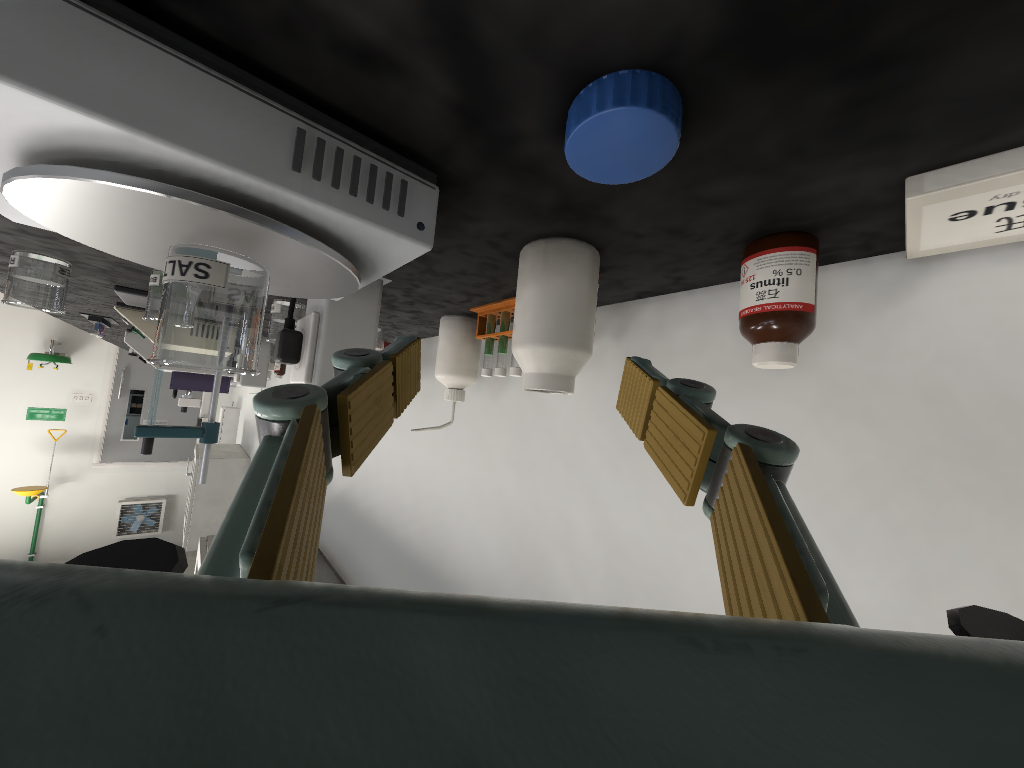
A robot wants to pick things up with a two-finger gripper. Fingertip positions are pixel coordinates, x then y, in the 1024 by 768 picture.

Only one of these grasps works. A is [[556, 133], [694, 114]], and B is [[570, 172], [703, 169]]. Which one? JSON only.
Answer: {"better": "A", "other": "slips"}

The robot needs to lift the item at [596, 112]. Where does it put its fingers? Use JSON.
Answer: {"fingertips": [[546, 131], [704, 117]]}

